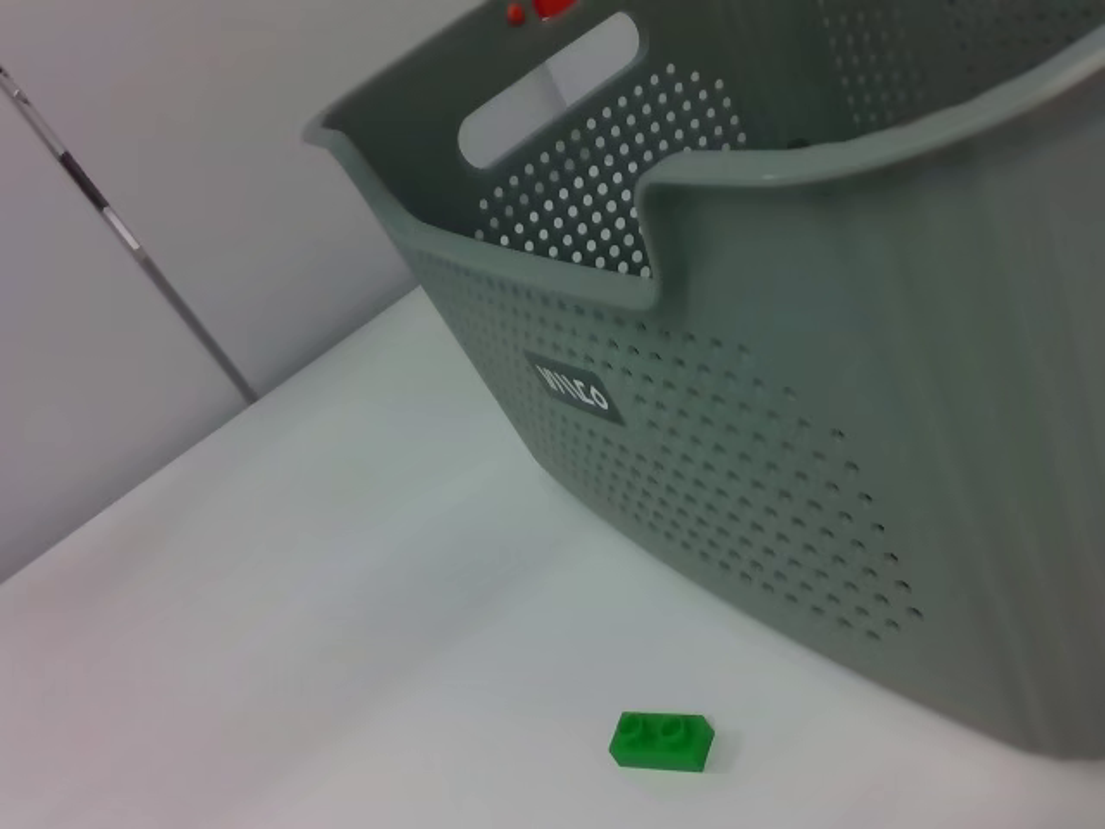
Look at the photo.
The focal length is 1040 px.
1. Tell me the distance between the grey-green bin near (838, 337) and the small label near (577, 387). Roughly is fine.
14 centimeters
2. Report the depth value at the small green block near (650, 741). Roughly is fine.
34 centimeters
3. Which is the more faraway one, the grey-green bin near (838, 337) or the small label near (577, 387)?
The small label
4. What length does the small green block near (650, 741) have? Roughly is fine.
3 centimeters
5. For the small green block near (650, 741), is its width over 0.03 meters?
No
